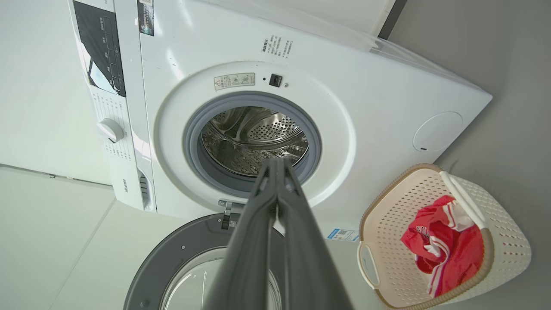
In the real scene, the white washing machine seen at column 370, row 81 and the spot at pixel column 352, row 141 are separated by 14.5 centimeters, point to point.
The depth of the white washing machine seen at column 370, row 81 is 39.7 centimeters.
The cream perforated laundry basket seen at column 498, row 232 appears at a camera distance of 30.8 centimeters.
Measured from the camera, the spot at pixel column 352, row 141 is 49.6 centimeters away.
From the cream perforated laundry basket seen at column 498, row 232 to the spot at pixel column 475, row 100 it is 27.5 centimeters.
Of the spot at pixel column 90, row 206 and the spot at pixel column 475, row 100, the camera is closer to the spot at pixel column 475, row 100.
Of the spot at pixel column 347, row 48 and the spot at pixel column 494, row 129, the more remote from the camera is the spot at pixel column 494, row 129.
